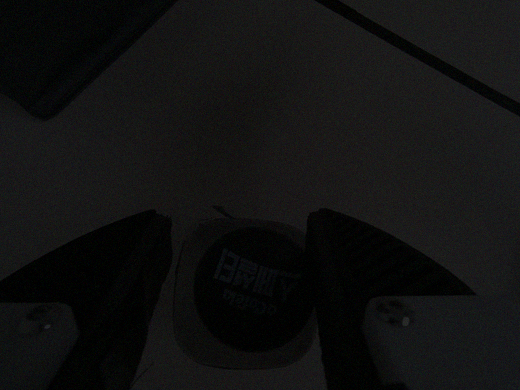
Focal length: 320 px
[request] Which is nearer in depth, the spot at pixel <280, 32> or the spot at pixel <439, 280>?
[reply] spot at pixel <439, 280>
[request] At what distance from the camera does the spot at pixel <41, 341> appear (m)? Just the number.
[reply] 0.061
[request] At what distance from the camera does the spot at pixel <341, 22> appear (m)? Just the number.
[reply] 0.349
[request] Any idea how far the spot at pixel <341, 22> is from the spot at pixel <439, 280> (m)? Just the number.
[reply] 0.343
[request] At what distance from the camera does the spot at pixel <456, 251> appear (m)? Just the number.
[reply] 0.286
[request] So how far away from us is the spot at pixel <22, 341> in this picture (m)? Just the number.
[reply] 0.061
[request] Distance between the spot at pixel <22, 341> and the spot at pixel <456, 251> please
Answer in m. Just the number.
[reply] 0.319
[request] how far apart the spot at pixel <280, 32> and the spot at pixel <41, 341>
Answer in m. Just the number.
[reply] 0.342
